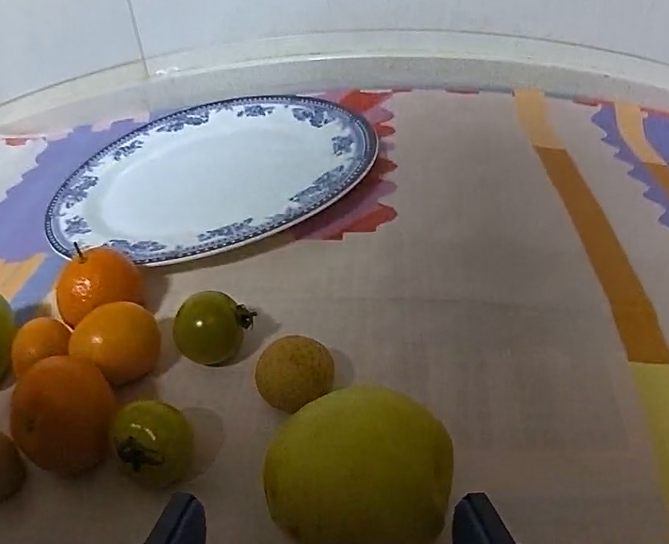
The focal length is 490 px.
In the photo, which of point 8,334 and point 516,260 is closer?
point 8,334

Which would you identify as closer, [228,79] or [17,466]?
[17,466]

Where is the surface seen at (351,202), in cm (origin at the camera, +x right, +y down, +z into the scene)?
(0.9, -3.9, 27.1)

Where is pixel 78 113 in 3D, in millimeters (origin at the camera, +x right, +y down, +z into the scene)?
(-240, -163, 410)

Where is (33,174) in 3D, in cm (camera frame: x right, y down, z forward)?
(-26.9, -10.1, 38.2)

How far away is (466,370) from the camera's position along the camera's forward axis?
176 millimetres

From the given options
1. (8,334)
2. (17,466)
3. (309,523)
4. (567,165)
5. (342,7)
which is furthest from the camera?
(342,7)

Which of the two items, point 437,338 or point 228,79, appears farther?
point 228,79

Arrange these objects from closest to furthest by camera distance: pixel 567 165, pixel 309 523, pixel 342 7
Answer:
pixel 309 523 → pixel 567 165 → pixel 342 7

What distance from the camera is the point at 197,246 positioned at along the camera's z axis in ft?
0.753

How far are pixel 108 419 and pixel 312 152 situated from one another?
0.710 ft

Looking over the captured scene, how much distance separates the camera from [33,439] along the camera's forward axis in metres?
0.132

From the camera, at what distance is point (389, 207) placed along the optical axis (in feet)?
0.868

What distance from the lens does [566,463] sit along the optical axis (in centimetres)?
14.1

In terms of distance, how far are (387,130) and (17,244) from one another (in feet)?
0.881

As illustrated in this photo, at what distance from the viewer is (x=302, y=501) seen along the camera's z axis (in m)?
0.104

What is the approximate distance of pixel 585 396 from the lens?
0.161 meters

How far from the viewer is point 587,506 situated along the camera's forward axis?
12.8 centimetres

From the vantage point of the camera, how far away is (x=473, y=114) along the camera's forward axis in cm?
35.0

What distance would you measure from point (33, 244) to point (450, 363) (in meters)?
0.270

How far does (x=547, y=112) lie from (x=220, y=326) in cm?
30.9

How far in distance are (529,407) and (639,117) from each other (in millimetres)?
319

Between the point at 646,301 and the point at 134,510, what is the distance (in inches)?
9.10
